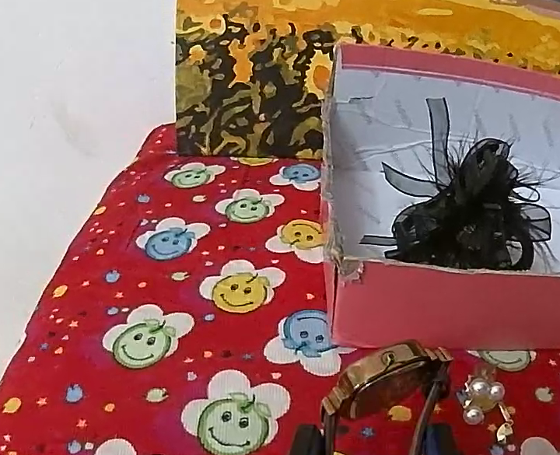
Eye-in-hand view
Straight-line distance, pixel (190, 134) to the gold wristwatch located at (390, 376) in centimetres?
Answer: 27.1cm
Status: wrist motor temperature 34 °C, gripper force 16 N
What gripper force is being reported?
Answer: The reported gripper force is 16 N.
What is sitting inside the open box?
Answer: A black, frilly ribbon-like accessory is inside the pink box.
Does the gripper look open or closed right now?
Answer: The gripper looks open, with a gap between the two dark tips at the bottom of the view.
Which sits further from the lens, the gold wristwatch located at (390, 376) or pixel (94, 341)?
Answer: pixel (94, 341)
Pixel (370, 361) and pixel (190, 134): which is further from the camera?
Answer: pixel (190, 134)
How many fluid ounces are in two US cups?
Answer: Two US cups hold 16 US fluid ounces.
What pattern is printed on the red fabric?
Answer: It has smiling faces in the middle of white-petaled flowers, with small dots and stars scattered around.
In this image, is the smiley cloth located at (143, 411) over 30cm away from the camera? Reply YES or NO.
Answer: NO
